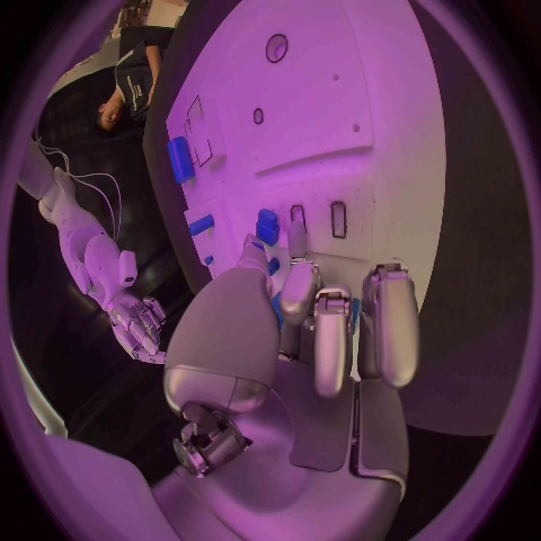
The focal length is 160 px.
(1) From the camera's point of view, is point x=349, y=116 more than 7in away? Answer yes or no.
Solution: No.
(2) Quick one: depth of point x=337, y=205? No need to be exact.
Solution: About 4in.
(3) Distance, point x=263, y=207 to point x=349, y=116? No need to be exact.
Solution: About 4in.
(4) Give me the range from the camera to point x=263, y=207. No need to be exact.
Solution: About 6in.
